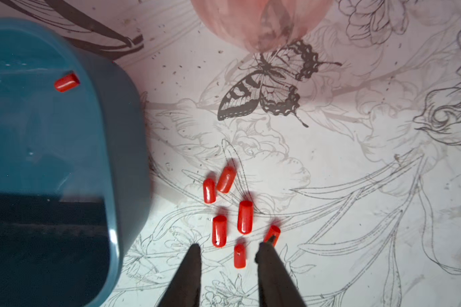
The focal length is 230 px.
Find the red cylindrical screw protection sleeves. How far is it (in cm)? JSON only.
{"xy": [244, 217], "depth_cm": 17.3}
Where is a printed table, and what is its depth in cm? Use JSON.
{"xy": [402, 210], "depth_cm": 16.6}
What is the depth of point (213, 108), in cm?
17.3
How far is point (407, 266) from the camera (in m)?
0.172
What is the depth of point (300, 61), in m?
0.160
